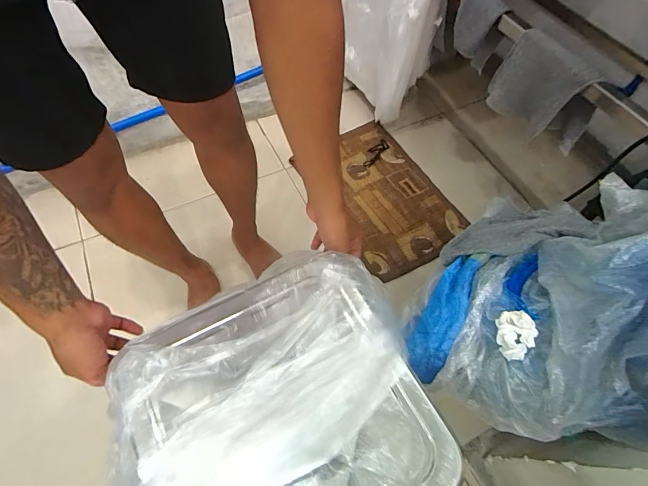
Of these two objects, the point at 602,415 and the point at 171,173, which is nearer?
the point at 602,415

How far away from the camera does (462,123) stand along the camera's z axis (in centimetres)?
125.8

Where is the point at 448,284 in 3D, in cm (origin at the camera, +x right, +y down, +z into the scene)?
(17.3, 5.8, 50.1)

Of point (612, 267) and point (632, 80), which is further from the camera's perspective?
point (632, 80)

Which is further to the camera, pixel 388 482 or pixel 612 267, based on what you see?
pixel 612 267

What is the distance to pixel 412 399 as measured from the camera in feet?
1.239

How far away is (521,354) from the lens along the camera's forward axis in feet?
1.461

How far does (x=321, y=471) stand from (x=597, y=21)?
1.413 m

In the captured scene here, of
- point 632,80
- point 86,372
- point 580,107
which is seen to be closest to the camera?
point 86,372

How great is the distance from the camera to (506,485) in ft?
2.299

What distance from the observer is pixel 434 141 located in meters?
1.244

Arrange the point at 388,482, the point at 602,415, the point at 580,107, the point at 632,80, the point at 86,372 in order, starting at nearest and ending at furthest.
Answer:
1. the point at 388,482
2. the point at 86,372
3. the point at 602,415
4. the point at 580,107
5. the point at 632,80

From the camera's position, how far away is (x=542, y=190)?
111.0 centimetres

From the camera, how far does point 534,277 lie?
516 mm

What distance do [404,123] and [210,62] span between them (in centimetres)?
92.1

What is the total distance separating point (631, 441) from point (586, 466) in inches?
2.56

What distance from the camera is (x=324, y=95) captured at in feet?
1.178

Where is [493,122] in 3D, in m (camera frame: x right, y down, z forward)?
(0.599, -0.427, 1.280)

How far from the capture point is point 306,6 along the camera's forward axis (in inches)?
11.69

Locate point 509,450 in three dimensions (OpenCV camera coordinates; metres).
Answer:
(0.337, 0.378, 0.656)

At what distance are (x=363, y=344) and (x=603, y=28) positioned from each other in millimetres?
1278

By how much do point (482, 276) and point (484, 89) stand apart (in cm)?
104.2

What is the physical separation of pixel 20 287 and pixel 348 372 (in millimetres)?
324
